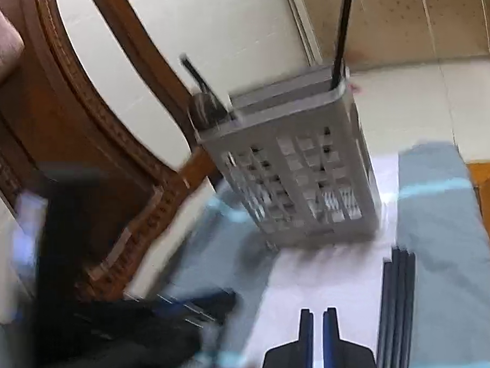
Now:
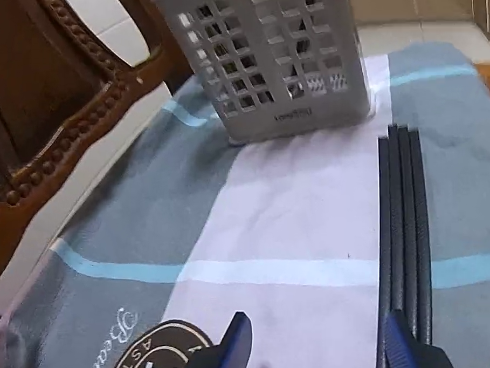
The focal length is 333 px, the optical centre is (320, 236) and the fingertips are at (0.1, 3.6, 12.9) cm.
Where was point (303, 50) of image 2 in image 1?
[324, 188]
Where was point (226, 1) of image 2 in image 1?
[260, 145]
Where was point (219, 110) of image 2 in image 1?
[258, 224]
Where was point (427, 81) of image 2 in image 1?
[428, 197]
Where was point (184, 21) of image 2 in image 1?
[227, 159]
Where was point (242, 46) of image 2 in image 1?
[276, 183]
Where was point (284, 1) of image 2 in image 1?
[307, 152]
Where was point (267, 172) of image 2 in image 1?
[300, 281]
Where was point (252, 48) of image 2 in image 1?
[284, 186]
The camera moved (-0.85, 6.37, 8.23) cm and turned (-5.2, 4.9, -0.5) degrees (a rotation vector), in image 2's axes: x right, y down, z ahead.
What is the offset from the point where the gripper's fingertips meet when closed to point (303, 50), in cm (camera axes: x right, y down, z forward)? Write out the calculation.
Match in image 1: (324, 188)
Lens distortion: too large to triangulate
Depth ≈ 21.7 cm
Right of the camera ≈ -1.2 cm
Down from the camera ≈ -13.6 cm
From the fingertips = (right, down, depth) − fingertips = (-1.2, -13.6, 21.7) − (0.1, 3.6, 12.9) = (-1.3, -17.2, 8.8) cm
If I closed now, would that point be between the fingertips? no
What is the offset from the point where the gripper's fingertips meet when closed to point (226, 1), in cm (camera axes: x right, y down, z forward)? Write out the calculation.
Match in image 1: (260, 145)
Lens distortion: too large to triangulate
Depth ≈ 18.5 cm
Right of the camera ≈ -6.6 cm
Down from the camera ≈ -16.5 cm
From the fingertips = (right, down, depth) − fingertips = (-6.6, -16.5, 18.5) − (0.1, 3.6, 12.9) = (-6.7, -20.1, 5.6) cm
If I closed now, would that point be between the fingertips? no
